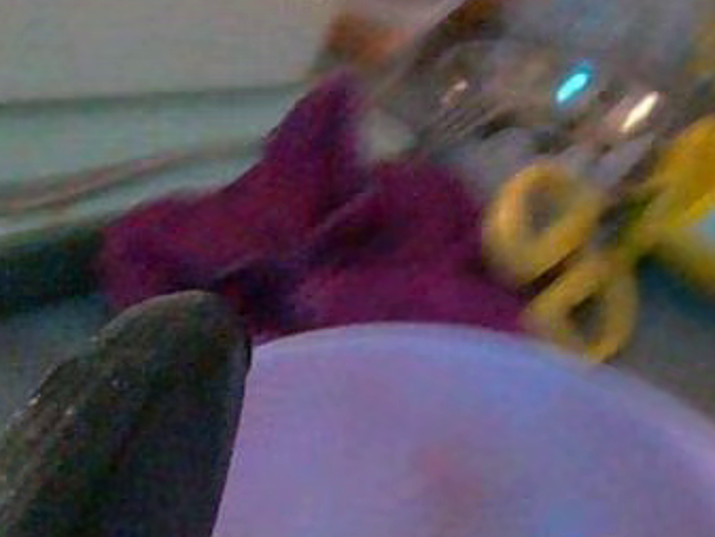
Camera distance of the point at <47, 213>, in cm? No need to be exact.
29 centimeters
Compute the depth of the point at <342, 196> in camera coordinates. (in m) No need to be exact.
0.29 meters
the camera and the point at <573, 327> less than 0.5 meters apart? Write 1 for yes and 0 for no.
1
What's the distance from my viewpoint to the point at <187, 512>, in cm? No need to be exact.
8 centimeters
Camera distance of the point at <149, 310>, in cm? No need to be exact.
9 centimeters
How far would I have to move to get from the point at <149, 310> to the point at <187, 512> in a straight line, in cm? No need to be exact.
2 centimeters
